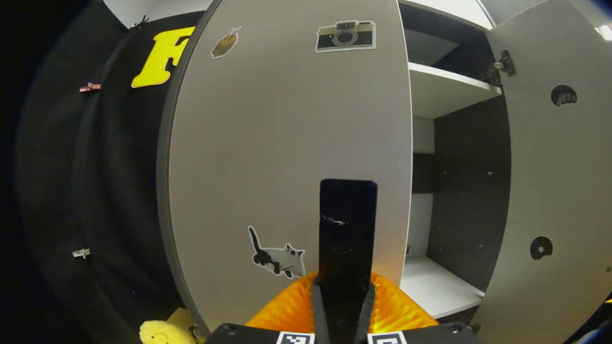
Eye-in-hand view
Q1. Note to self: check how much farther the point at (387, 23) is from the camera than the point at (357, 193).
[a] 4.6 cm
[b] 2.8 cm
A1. b

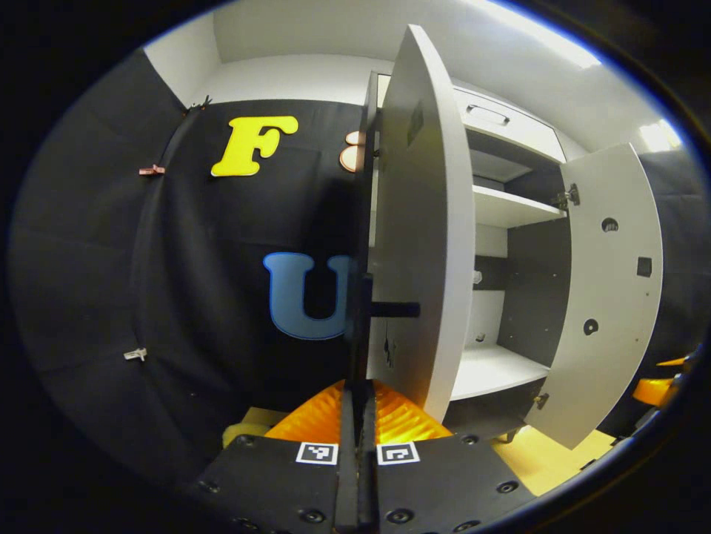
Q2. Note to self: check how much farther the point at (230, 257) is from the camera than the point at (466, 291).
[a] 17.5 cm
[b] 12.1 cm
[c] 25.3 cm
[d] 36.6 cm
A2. b

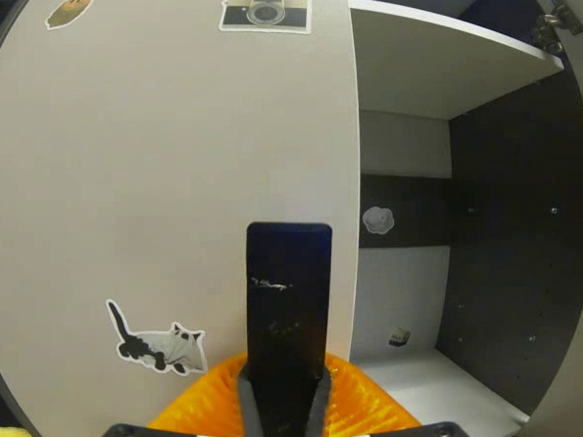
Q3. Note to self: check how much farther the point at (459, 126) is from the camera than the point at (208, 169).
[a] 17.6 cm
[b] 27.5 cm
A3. b

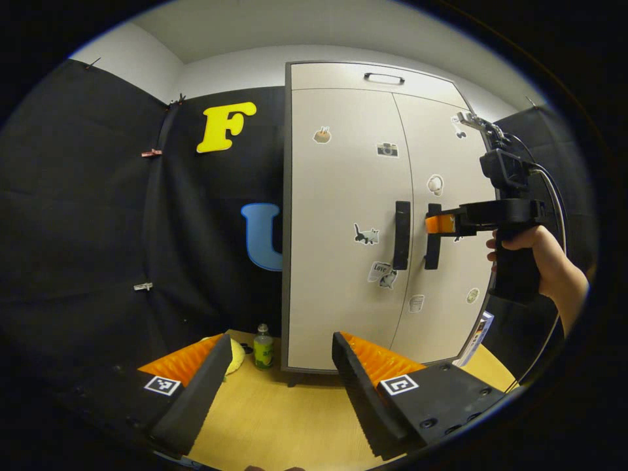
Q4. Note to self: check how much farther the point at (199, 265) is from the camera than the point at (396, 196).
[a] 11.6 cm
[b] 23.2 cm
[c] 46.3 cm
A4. c

